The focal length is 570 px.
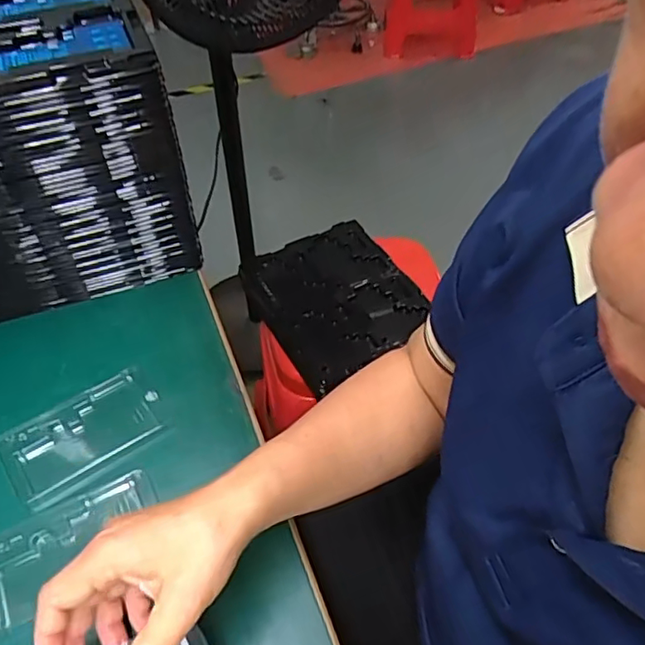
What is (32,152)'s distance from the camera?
17.88 inches

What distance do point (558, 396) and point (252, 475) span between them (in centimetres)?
19.4

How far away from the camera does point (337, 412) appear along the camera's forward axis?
0.40 m

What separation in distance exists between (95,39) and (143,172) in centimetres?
10.5

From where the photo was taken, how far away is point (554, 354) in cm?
23.0

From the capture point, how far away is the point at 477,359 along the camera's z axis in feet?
1.06

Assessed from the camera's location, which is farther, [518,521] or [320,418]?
[320,418]

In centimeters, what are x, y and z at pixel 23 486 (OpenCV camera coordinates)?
(-23.5, 12.9, 44.3)

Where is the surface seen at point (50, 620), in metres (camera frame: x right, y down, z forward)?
(-0.151, 0.166, 0.310)

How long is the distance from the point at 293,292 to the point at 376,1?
2.12 meters

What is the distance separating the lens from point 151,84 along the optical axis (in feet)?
1.49

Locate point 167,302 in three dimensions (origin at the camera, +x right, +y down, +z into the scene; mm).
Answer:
(-155, -20, 573)

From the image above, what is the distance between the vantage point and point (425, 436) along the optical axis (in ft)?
1.41

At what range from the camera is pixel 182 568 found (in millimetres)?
305

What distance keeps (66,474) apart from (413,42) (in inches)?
91.90

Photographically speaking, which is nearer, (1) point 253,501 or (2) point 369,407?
(1) point 253,501

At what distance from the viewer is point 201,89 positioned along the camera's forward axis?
7.519 feet

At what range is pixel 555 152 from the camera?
0.28m

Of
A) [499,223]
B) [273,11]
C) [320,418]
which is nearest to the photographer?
[499,223]

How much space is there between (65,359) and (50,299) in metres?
0.07

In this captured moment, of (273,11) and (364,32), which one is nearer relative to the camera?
(273,11)

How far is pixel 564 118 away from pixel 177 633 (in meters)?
0.33

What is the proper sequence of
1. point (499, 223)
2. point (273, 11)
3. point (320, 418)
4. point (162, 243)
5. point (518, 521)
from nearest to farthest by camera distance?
point (518, 521), point (499, 223), point (320, 418), point (162, 243), point (273, 11)
